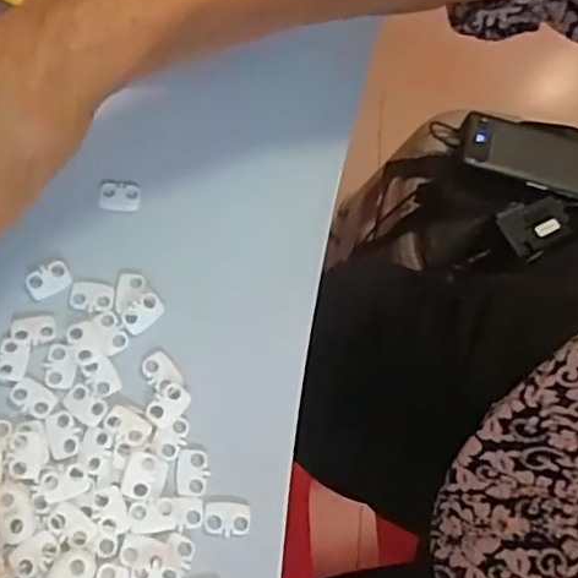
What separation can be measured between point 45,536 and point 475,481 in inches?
9.01

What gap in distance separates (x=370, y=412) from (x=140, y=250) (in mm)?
284

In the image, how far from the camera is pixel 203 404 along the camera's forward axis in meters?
0.28

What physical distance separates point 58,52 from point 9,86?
18mm

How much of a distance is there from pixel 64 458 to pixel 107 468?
1.7 cm

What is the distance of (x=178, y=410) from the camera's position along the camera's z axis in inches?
10.69

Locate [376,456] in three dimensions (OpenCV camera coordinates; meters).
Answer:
(0.063, 0.125, 0.517)

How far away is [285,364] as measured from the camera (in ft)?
0.94

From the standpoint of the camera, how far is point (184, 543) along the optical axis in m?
0.26

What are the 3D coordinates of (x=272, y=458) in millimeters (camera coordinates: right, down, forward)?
(-7, 68, 275)

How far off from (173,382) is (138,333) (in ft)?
0.08

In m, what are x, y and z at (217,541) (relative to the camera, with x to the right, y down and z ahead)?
(-0.028, 0.097, 0.259)

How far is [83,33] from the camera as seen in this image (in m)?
0.21

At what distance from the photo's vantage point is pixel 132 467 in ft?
0.84

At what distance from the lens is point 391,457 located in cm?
51.6

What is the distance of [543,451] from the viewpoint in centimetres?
35.0

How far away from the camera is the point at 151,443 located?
26.4cm
